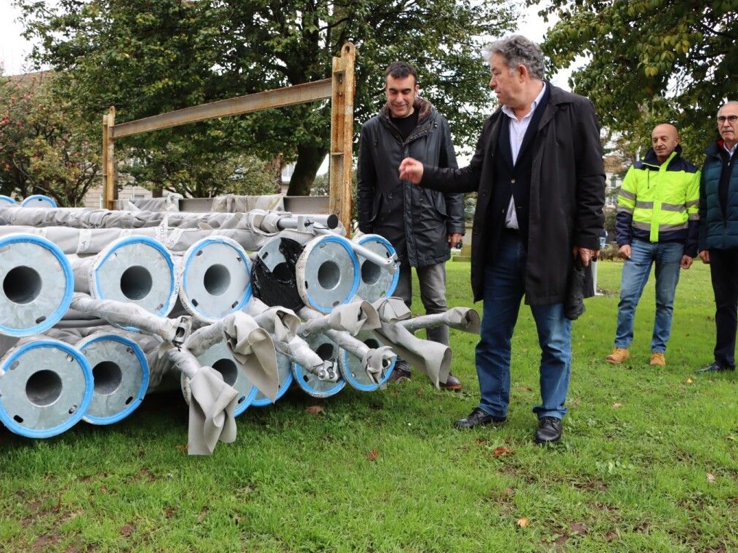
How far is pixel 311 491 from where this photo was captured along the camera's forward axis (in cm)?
332

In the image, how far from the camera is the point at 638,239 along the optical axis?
247 inches

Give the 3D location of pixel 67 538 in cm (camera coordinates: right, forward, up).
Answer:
(-122, 286, -106)

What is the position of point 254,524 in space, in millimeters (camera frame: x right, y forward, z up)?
(-482, 2971, -1047)

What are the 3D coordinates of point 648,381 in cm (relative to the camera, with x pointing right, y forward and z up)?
(227, 566, -85)

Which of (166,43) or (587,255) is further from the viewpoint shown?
(166,43)

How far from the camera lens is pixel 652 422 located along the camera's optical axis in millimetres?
4454

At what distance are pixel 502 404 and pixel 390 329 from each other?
85cm

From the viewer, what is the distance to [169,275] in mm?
3910

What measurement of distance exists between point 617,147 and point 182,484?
5015 centimetres

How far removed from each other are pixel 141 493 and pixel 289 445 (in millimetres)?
885

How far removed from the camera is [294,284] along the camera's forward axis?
14.2ft

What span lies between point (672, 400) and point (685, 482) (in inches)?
64.8

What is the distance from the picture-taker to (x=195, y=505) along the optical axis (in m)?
3.14

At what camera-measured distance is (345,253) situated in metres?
4.40

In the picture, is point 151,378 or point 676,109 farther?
point 676,109

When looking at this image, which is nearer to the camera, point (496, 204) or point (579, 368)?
point (496, 204)

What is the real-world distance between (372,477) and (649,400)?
8.23 ft

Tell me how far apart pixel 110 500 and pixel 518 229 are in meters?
2.52

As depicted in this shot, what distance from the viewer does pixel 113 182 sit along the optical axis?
1004 cm

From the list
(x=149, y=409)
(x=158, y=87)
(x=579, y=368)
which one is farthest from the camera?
(x=158, y=87)

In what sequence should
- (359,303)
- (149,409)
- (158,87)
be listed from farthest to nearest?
1. (158,87)
2. (149,409)
3. (359,303)

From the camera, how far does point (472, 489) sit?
3.35m
